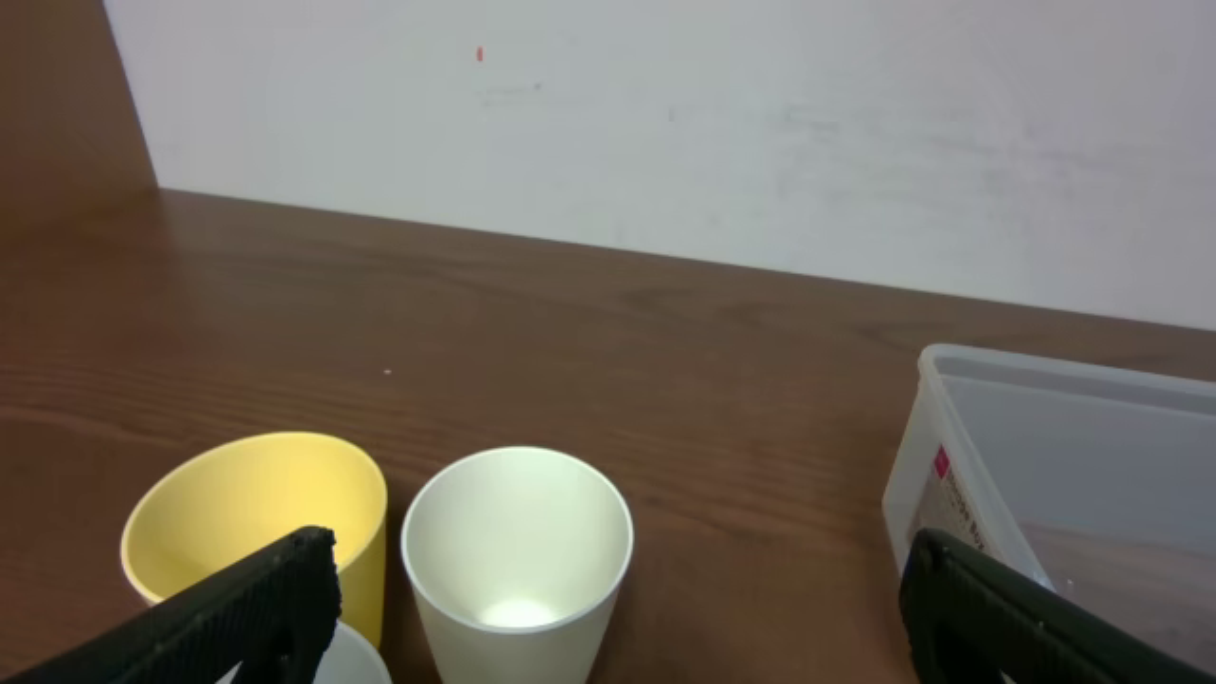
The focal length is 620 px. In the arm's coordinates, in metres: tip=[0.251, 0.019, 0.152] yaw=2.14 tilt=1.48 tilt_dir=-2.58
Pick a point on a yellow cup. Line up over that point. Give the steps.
Yellow cup: pixel (276, 483)
Where the gripper would land: below the picture
Offset right in the picture ≈ -0.119 m
Offset up in the picture ≈ 0.108 m
Picture right, in the arm's axes = (cos(yaw), sin(yaw)) = (cos(2.14), sin(2.14)) = (-0.539, 0.842)
Picture up, in the arm's axes = (-sin(yaw), cos(yaw)) = (-0.842, -0.539)
Move = offset right × picture right + offset up × picture up = -0.119 × (-0.539, 0.842) + 0.108 × (-0.842, -0.539) = (-0.027, -0.158) m
New position = tip + move = (0.251, 0.019) + (-0.027, -0.158) = (0.224, -0.139) m
Distance to move = √((-0.027)² + (-0.158)²) = 0.160 m
Lined up already (within 0.02 m)? 0.160 ≥ 0.02, so no
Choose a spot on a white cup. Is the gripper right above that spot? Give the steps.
White cup: pixel (517, 532)
Where the gripper would land: below the picture
Offset right in the picture ≈ -0.026 m
Offset up in the picture ≈ 0.109 m
Picture right, in the arm's axes = (cos(yaw), sin(yaw)) = (cos(2.14), sin(2.14)) = (-0.539, 0.842)
Picture up, in the arm's axes = (-sin(yaw), cos(yaw)) = (-0.842, -0.539)
Move = offset right × picture right + offset up × picture up = -0.026 × (-0.539, 0.842) + 0.109 × (-0.842, -0.539) = (-0.078, -0.081) m
New position = tip + move = (0.251, 0.019) + (-0.078, -0.081) = (0.173, -0.062) m
Distance to move = √((-0.078)² + (-0.081)²) = 0.112 m
Lined up (within 0.02 m)? 0.112 ≥ 0.02, so no
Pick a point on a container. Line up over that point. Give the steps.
Container: pixel (1057, 456)
Where the gripper would land: below the picture
Offset right in the picture ≈ 0.246 m
Offset up in the picture ≈ 0.181 m
Picture right, in the arm's axes = (cos(yaw), sin(yaw)) = (cos(2.14), sin(2.14)) = (-0.539, 0.842)
Picture up, in the arm's axes = (-sin(yaw), cos(yaw)) = (-0.842, -0.539)
Move = offset right × picture right + offset up × picture up = 0.246 × (-0.539, 0.842) + 0.181 × (-0.842, -0.539) = (-0.285, 0.110) m
New position = tip + move = (0.251, 0.019) + (-0.285, 0.110) = (-0.034, 0.129) m
Distance to move = √((-0.285)² + 0.110²) = 0.305 m
Lined up already (within 0.02 m)? 0.305 ≥ 0.02, so no
